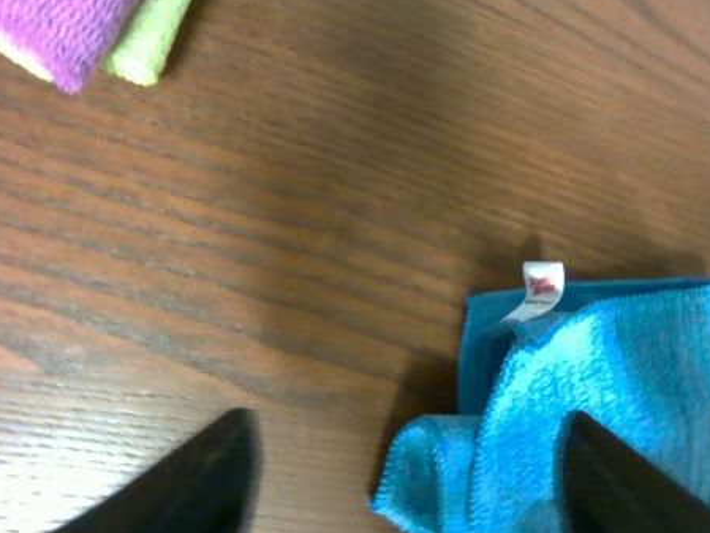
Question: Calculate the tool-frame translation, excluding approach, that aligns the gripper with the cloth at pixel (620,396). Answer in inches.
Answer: right by 3.5 / down by 2.8

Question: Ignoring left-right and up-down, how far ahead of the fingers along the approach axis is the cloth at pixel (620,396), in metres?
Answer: 0.091

